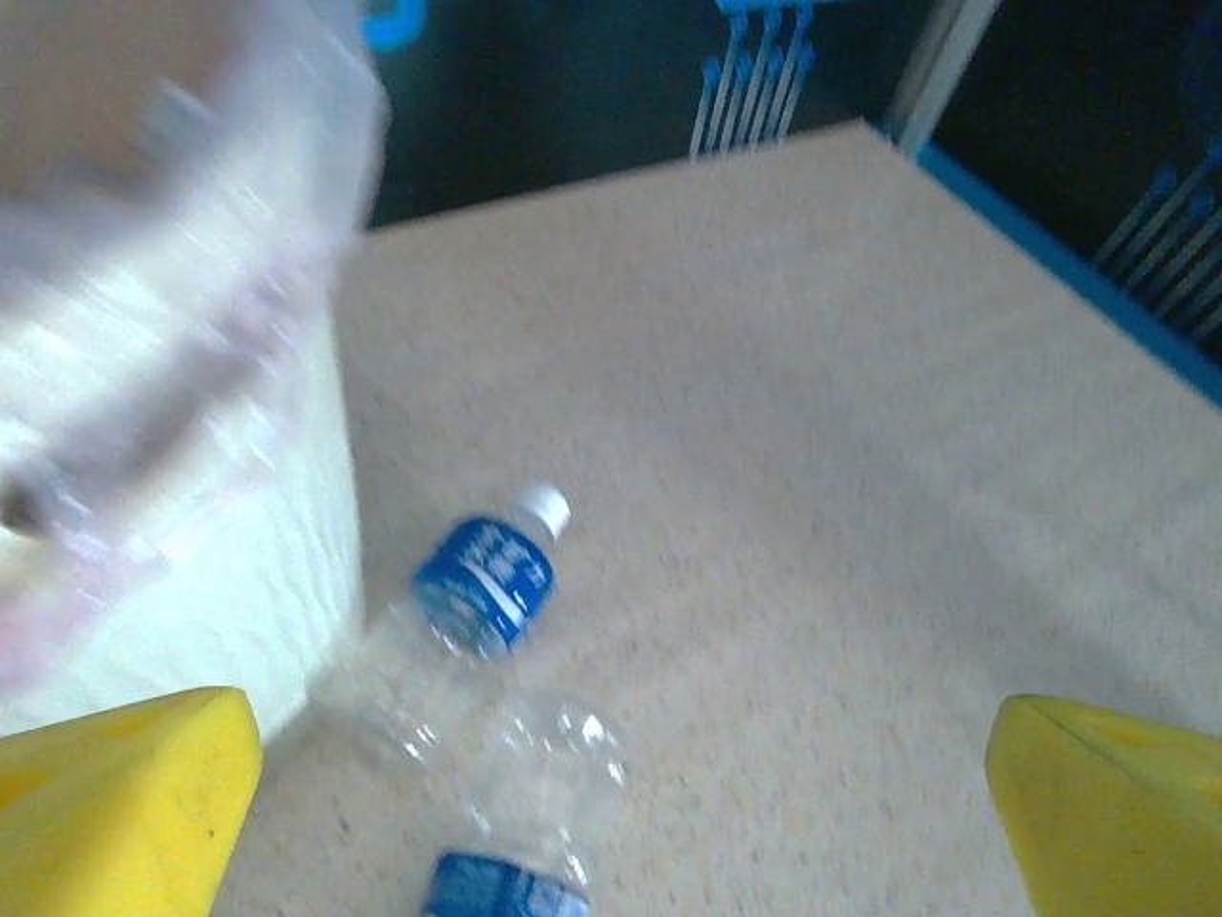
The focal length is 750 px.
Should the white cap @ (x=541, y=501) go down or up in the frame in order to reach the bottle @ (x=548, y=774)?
down

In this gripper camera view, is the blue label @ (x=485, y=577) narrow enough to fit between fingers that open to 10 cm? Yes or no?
yes

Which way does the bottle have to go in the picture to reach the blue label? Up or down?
up

